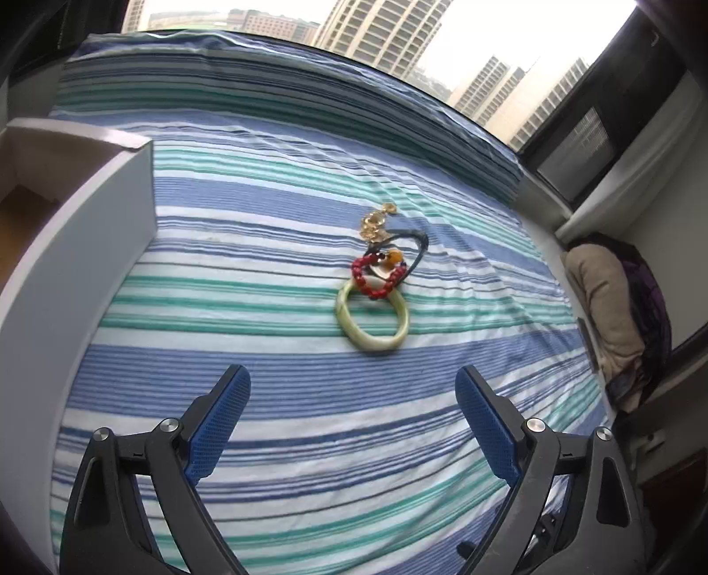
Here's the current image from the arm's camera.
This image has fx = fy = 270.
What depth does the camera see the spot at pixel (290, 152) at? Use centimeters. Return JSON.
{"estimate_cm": 37}
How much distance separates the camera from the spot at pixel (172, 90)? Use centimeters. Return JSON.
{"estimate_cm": 30}
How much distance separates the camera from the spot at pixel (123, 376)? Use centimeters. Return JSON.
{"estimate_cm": 14}
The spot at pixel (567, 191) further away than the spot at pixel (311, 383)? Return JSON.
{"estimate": true}
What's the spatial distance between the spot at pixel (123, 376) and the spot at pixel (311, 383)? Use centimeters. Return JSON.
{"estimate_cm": 15}
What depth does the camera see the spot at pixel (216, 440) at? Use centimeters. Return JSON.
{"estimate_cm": 8}
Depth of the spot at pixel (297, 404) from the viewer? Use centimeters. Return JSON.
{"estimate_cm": 19}
